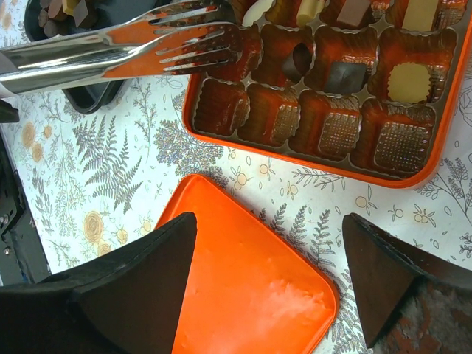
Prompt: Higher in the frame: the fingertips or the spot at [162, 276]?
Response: the fingertips

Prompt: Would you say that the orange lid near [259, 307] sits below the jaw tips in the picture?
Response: yes

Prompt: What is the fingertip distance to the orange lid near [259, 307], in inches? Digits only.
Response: 5.9

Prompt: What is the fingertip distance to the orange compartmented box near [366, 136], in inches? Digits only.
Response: 4.0

